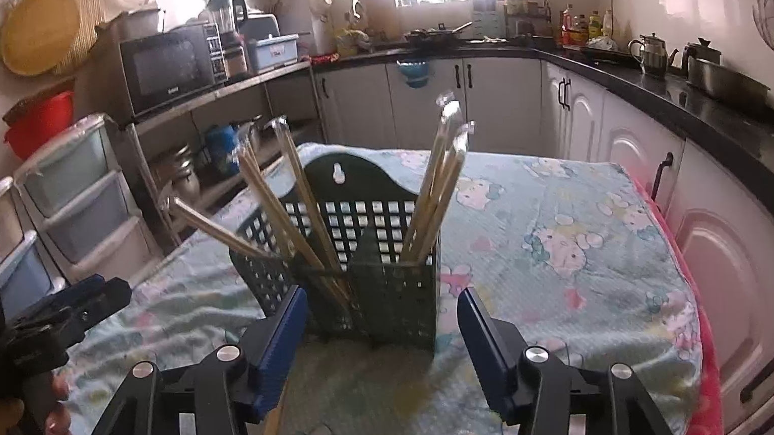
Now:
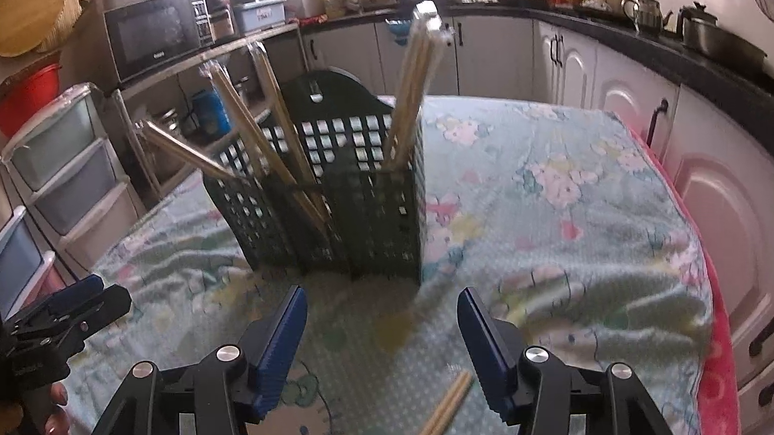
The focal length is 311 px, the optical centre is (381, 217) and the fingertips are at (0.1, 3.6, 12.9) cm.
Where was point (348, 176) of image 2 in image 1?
[371, 268]
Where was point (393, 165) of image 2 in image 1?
[415, 262]
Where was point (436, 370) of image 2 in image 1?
[446, 433]
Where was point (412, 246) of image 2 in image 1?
[428, 325]
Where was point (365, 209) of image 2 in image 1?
[385, 285]
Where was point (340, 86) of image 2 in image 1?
[363, 170]
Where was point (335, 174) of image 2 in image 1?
[359, 265]
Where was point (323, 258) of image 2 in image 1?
[343, 327]
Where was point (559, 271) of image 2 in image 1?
[561, 343]
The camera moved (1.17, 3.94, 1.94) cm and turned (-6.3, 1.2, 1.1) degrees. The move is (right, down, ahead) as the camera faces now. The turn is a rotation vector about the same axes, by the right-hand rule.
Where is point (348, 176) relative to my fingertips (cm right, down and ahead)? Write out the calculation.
Same point in image 1: (371, 268)
Lens distortion: small
With the camera's turn undone = (371, 268) rotated by (6.3, -1.2, -1.1) degrees = (365, 234)
Parallax in y = 234 - 176 = 58 px
Pixels from centre = 234 - 217 = 17 px
Depth = (focal length * move down - pixels from centre * move ahead) / parallax = (311 * 3.94 - 17 * 1.94) / 58 = (1225.34 - 32.98) / 58 = 1192.36 / 58 = 20.6 cm
Right of the camera = (x - centre x) * depth / focal length = (348 - 381) * 20.6 / 311 = -2.2 cm
Down from the camera = (y - centre y) * depth / focal length = (176 - 217) * 20.6 / 311 = -2.7 cm
Offset = (right, down, depth) - fingertips = (-2.2, -2.7, 20.6) - (0.1, 3.6, 12.9) = (-2.3, -6.3, 7.7) cm
If I closed now, would that point be between the fingertips? no
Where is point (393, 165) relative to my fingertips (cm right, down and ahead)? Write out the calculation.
Same point in image 1: (415, 262)
Lens distortion: small
With the camera's turn undone = (415, 262) rotated by (6.3, -1.2, -1.1) degrees = (409, 227)
Parallax in y = 227 - 165 = 62 px
Pixels from centre = 227 - 217 = 10 px
Depth = (focal length * move down - pixels from centre * move ahead) / parallax = (311 * 3.94 - 10 * 1.94) / 62 = (1225.34 - 19.4) / 62 = 1205.94 / 62 = 19.5 cm
Right of the camera = (x - centre x) * depth / focal length = (393 - 381) * 19.5 / 311 = 0.8 cm
Down from the camera = (y - centre y) * depth / focal length = (165 - 217) * 19.5 / 311 = -3.3 cm
Offset = (right, down, depth) - fingertips = (0.8, -3.3, 19.5) - (0.1, 3.6, 12.9) = (0.7, -6.9, 6.6) cm
If I closed now, would that point be between the fingertips? no
